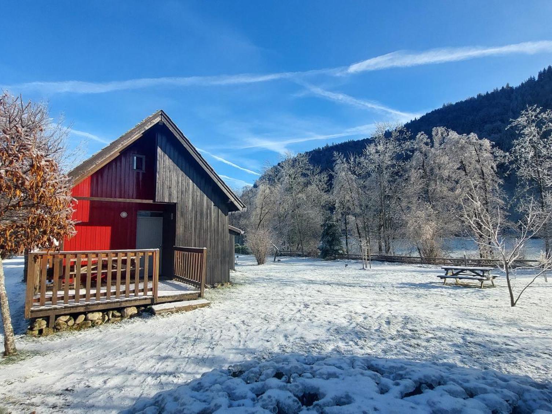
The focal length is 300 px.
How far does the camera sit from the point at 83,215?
9046mm

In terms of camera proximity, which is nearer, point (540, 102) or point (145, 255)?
point (145, 255)

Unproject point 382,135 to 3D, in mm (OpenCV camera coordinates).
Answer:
(10054, -6783, 28645)

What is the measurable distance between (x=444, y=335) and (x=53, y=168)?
680cm

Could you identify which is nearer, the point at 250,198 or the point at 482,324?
the point at 482,324

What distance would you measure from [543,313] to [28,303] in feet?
36.7

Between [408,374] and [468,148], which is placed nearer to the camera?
[408,374]

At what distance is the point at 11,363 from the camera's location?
4.58 m

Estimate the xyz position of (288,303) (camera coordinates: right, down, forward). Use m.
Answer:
(0.35, 2.65, 8.28)

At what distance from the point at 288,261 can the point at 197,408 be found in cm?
2377

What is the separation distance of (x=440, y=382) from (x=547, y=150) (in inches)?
1028

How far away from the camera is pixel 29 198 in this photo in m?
3.38

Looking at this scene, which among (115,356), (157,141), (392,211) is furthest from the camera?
(392,211)

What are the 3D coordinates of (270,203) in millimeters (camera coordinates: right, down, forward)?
(-722, -431, 35807)

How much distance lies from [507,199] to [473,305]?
2242 cm

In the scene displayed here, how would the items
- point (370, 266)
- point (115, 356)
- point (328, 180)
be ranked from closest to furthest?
1. point (115, 356)
2. point (370, 266)
3. point (328, 180)

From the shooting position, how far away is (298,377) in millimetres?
3685

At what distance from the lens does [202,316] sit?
6.91m

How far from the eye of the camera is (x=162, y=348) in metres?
5.06

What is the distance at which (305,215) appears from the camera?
1331 inches

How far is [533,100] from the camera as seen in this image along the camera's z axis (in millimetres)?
43851

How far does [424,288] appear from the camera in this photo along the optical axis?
36.2 feet

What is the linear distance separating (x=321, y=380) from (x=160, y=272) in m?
8.13
